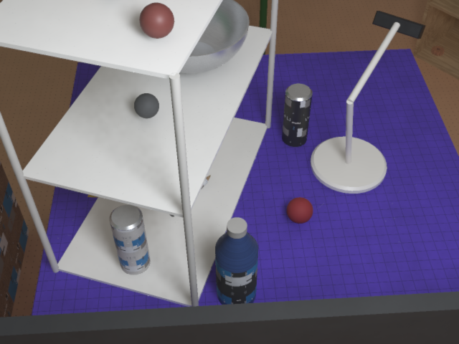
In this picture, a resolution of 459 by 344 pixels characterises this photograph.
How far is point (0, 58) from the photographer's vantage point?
8.529 feet

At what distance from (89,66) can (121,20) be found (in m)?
0.771

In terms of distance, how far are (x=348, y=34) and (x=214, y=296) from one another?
1.967m

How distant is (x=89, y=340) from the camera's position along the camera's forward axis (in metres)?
0.591

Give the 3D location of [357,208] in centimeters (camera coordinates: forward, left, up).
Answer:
(115.0, -24.5, -7.1)

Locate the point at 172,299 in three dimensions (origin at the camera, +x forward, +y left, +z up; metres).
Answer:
(1.009, 0.096, -0.214)

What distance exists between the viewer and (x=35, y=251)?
190.1 cm

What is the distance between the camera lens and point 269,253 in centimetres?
108.0

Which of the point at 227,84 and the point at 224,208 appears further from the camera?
the point at 224,208

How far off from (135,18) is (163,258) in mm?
481

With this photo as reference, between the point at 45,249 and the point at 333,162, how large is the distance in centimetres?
57.6

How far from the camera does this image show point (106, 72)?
3.418ft

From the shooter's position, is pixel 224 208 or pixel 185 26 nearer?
pixel 185 26

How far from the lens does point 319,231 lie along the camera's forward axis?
1.113 m

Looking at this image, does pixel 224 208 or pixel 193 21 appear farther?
pixel 224 208

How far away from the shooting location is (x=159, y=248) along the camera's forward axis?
3.546 feet

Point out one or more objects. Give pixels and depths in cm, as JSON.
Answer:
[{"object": "ball", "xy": [156, 20], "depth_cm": 66.6}]

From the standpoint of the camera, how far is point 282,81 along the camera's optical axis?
55.76 inches
